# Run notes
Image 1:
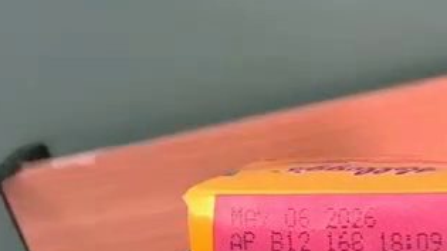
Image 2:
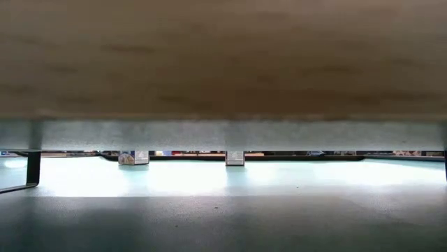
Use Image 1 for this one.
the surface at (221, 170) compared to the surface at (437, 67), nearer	the surface at (221, 170)
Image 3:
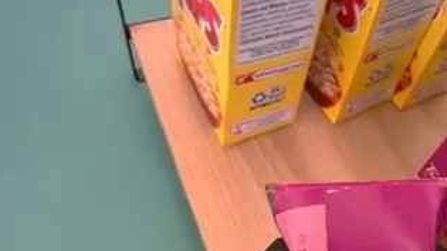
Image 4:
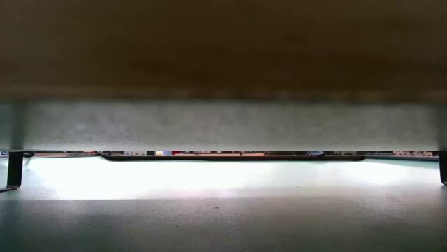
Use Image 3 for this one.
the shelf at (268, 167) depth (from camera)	24.7 cm
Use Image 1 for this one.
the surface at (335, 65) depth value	26.3 cm
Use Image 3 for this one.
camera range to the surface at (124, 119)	31.9 cm
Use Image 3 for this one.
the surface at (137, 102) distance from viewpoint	32.7 cm
